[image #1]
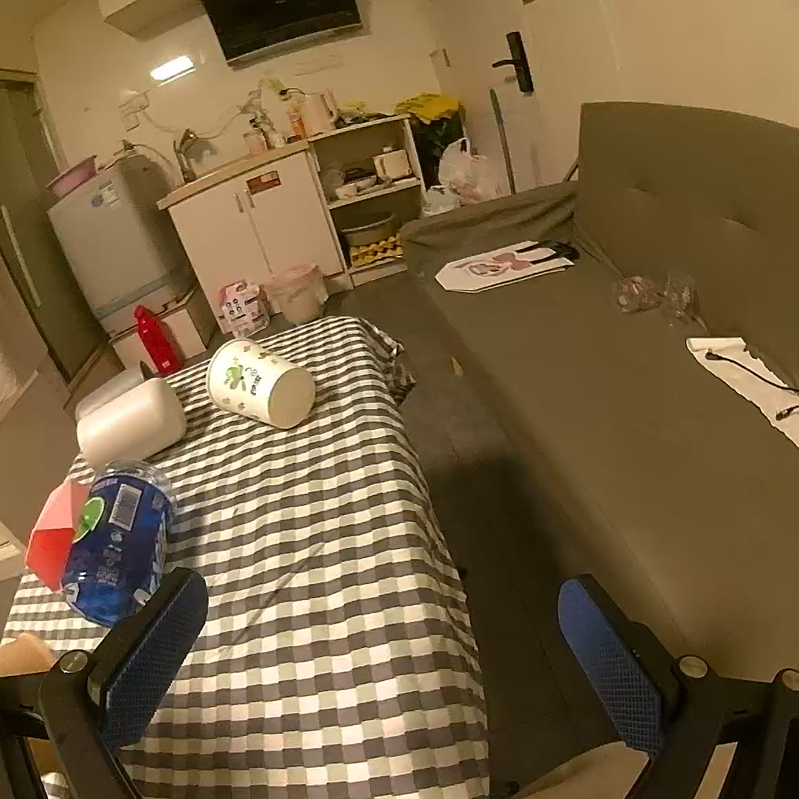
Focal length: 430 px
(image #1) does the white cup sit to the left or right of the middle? left
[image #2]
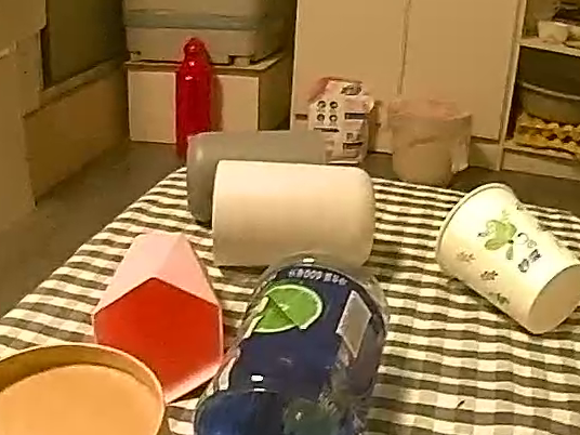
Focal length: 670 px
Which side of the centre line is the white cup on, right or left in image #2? right
